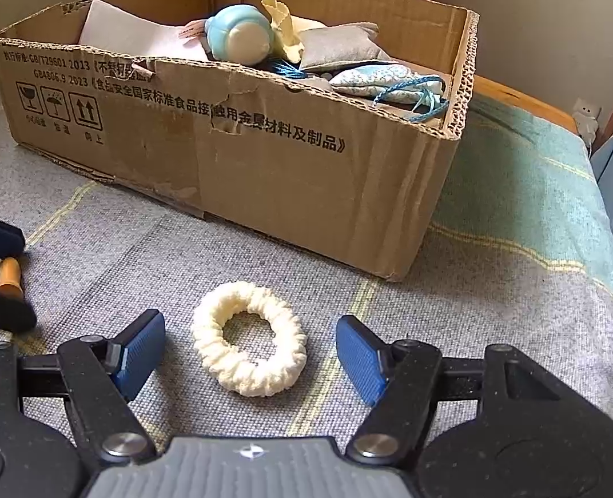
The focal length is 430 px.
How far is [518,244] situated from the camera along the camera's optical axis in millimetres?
214

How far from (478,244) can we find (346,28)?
0.617ft

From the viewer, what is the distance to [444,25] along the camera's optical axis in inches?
12.24

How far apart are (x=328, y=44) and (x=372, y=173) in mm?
174

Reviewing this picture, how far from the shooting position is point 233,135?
160 mm

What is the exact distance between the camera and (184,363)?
0.504ft

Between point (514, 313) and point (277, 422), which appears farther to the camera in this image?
point (514, 313)

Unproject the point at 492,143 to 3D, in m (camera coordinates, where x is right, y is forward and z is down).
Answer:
(0.137, 0.282, -0.073)

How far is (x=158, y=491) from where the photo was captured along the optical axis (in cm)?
4.5

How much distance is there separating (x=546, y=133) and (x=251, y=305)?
298 mm

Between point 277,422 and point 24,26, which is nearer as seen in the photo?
point 277,422

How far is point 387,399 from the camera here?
0.07m

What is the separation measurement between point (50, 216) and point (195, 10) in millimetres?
265

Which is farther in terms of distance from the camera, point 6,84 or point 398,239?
point 6,84

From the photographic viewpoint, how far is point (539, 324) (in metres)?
0.18

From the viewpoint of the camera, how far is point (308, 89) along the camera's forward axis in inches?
5.37

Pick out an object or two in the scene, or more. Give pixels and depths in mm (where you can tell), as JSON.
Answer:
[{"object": "cream knitted ring", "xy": [255, 379]}, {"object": "blue round toy", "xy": [238, 34], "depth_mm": 257}]

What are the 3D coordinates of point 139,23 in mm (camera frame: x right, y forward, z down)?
(-122, 270, -170)
